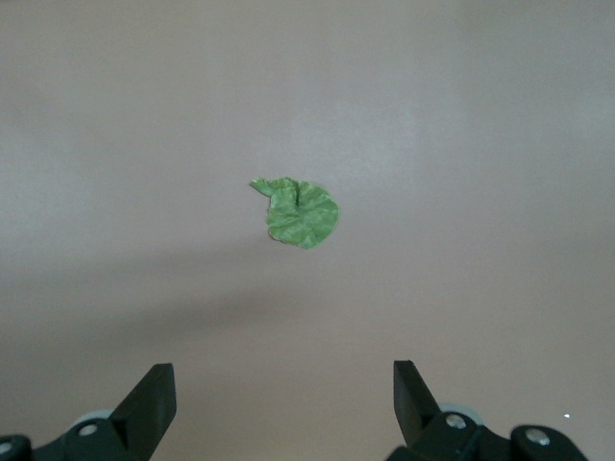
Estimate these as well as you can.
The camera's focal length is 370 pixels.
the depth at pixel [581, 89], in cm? About 60.1 centimetres.
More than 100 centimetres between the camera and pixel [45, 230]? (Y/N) N.
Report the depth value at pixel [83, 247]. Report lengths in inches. About 23.2 inches.
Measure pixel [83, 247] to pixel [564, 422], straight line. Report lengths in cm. About 88.0 centimetres.
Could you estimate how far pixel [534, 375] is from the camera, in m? About 0.648 metres.
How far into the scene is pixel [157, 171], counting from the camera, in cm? About 58.5 centimetres.
